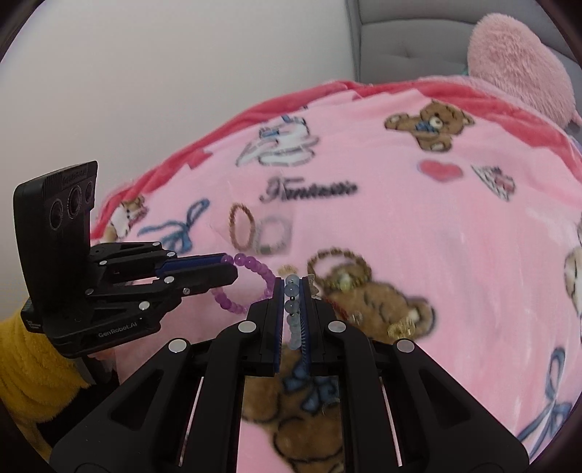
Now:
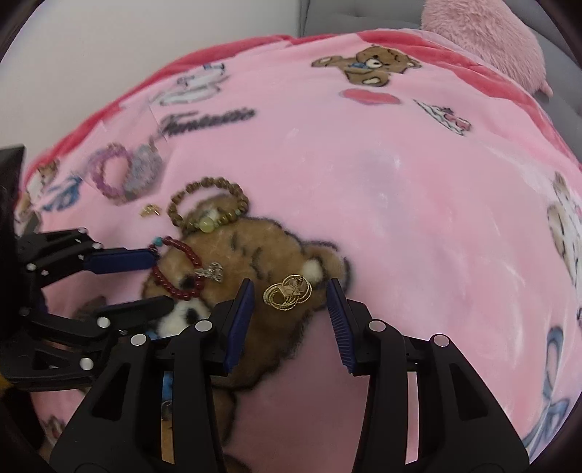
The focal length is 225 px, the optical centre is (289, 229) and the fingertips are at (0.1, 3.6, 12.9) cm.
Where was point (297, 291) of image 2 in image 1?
[406, 327]
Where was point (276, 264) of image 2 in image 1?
[393, 313]
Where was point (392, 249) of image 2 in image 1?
[458, 301]
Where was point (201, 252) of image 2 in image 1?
[344, 305]
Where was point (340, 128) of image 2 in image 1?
[424, 208]
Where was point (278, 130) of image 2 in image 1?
[379, 208]
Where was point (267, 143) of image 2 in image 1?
[374, 220]
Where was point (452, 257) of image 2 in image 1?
[492, 304]
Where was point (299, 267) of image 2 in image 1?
[406, 314]
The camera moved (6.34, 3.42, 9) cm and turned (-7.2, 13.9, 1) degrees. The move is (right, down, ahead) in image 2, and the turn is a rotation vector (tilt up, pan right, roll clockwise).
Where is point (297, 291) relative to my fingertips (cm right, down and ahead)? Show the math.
In image 1: (406, 327)
Lens distortion: too large to triangulate
Depth ≈ 12.5 cm
Right of the camera = (x - centre x) × depth / focal length = (297 - 289) × 12.5 / 225 = 0.4 cm
Down from the camera = (y - centre y) × depth / focal length = (291 - 229) × 12.5 / 225 = 3.4 cm
Offset = (right, down, depth) - fingertips = (0.4, 3.4, 12.5) - (0.1, 3.6, 12.9) = (0.3, -0.2, -0.4) cm
Would closing now pinch that exact spot? yes
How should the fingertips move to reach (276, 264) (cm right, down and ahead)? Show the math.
In image 1: (393, 313)
Lens distortion: too large to triangulate
Depth ≈ 13.8 cm
Right of the camera = (x - centre x) × depth / focal length = (276 - 289) × 13.8 / 225 = -0.8 cm
Down from the camera = (y - centre y) × depth / focal length = (264 - 229) × 13.8 / 225 = 2.1 cm
Offset = (right, down, depth) - fingertips = (-0.8, 2.1, 13.8) - (0.1, 3.6, 12.9) = (-0.9, -1.5, 0.9) cm
Would closing now pinch that exact spot? maybe
